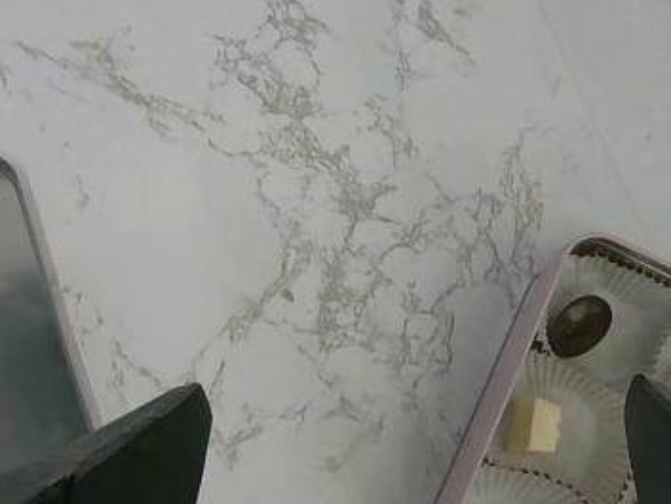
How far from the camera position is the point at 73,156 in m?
0.408

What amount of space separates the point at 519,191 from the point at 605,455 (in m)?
0.151

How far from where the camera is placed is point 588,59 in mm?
442

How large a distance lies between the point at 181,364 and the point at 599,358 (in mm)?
211

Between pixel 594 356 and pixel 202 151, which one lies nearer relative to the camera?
pixel 594 356

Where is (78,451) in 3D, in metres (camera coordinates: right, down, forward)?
(-0.036, 0.029, 0.108)

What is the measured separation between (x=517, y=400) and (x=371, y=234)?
0.117 m

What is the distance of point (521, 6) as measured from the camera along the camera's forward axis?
452 mm

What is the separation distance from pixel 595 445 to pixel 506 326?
0.076 m

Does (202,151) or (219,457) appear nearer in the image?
(219,457)

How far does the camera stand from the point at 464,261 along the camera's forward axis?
0.397 m

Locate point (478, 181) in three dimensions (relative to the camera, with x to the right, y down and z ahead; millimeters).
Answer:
(80, -39, 412)

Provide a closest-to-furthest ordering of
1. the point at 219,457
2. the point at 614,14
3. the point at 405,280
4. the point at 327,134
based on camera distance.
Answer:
the point at 219,457, the point at 405,280, the point at 327,134, the point at 614,14

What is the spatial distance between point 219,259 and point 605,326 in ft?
0.656

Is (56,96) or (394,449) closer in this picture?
(394,449)

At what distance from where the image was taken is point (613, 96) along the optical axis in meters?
0.434

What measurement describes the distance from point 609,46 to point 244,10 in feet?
0.712

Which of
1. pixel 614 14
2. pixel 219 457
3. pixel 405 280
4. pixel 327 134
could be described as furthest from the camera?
pixel 614 14

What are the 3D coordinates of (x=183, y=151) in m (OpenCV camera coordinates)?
(-0.079, -0.053, 0.412)

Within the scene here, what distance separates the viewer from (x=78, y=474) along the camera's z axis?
98mm

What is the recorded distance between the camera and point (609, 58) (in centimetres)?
44.3

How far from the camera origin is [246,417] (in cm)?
36.6

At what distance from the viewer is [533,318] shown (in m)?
0.342
